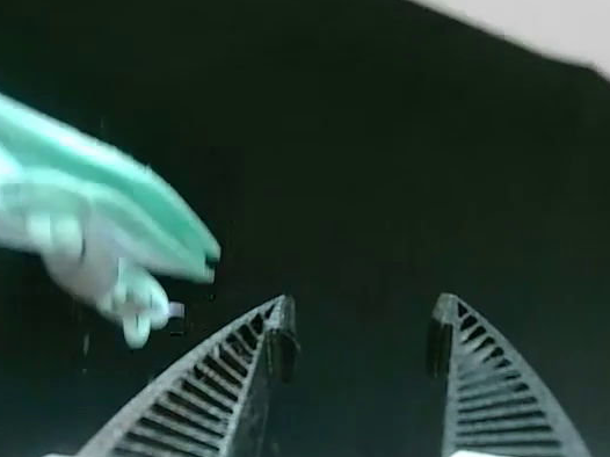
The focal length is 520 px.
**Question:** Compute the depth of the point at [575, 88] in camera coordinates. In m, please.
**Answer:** Approximately 0.424 m.

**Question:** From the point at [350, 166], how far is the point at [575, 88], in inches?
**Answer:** 8.2 in

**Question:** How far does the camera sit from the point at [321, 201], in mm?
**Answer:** Its depth is about 366 mm.

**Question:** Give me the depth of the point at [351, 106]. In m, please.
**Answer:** About 0.395 m from the camera.

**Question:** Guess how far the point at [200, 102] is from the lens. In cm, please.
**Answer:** Depth: 38.5 cm.

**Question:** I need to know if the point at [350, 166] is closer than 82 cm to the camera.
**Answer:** yes

